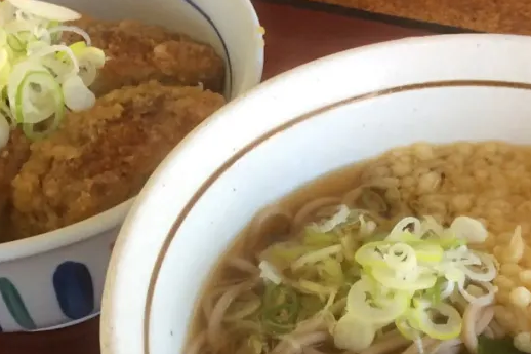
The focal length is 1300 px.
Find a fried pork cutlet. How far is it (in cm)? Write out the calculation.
Pixel: (105, 153)
Edges: (12, 217), (201, 89)
Span in the image = √((201 − 12)² + (217 − 89)²) = 228 px
Actual span ≈ 5.8 cm
Distance from the camera = focal length × actual span ÷ span in the image = 1300 × 5.8 ÷ 228 = 33.1 cm
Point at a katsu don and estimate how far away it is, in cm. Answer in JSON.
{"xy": [13, 122], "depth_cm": 34.9}
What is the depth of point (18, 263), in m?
0.307
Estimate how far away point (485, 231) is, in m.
0.315
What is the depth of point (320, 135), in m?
0.319
